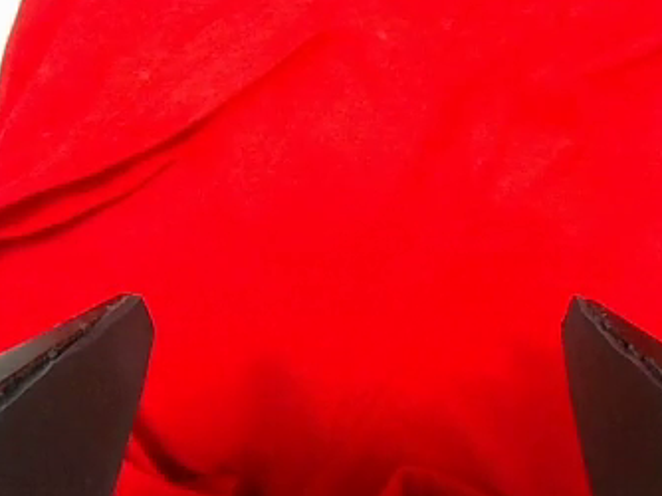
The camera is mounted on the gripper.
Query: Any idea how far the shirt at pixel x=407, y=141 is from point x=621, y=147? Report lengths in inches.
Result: Looks like 2 inches.
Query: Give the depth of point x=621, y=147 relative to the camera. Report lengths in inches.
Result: It's roughly 8 inches from the lens.
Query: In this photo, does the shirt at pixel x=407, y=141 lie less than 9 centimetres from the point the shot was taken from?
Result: No.
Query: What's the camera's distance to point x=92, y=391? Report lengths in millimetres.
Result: That's 126 millimetres.
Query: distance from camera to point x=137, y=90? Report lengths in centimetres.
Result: Point x=137, y=90 sits about 23 centimetres away.
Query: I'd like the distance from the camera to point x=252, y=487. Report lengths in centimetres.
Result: 22 centimetres, roughly.
